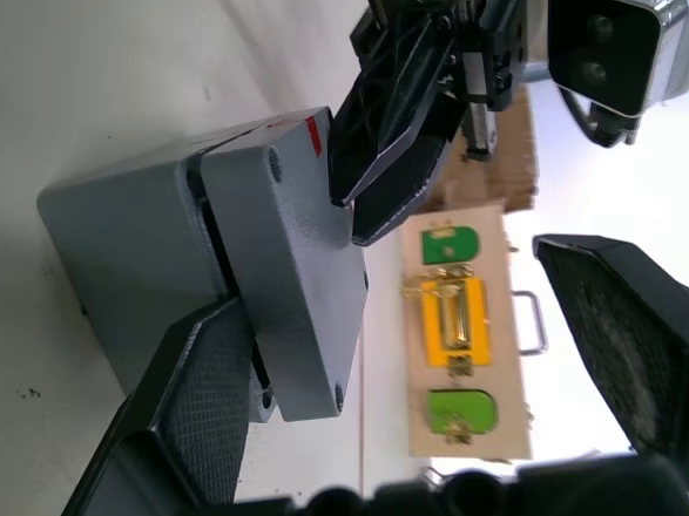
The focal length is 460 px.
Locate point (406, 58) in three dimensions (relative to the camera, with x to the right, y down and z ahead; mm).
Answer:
(18, -59, 135)

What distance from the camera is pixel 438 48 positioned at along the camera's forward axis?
5.66 inches

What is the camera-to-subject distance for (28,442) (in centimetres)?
9.3

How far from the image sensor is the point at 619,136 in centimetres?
18.3

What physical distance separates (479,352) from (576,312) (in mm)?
463

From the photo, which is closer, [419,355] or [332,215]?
[332,215]

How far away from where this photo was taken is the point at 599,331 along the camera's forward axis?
7.9cm

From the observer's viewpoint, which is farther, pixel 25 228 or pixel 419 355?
pixel 419 355

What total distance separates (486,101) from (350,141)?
6.9cm

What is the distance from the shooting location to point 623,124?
0.176 metres

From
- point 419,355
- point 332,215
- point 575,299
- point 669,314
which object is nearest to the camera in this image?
point 669,314

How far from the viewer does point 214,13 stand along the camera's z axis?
0.567ft

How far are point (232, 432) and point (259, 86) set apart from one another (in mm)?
174

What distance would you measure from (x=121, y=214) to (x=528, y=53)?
15.9cm

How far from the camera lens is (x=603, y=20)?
14.4 cm

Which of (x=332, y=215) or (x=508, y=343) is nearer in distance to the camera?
(x=332, y=215)

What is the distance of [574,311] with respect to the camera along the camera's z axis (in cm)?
8.8

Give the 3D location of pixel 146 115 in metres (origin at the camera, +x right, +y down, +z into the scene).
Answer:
(-0.058, -0.042, 0.132)

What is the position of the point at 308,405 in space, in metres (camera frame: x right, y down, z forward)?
(-0.009, 0.034, 0.108)

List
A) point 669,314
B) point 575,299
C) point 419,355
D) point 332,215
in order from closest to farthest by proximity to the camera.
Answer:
point 669,314, point 575,299, point 332,215, point 419,355

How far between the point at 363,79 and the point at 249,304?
8.0cm

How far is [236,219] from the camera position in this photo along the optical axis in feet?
0.295

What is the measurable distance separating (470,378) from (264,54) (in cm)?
42.0
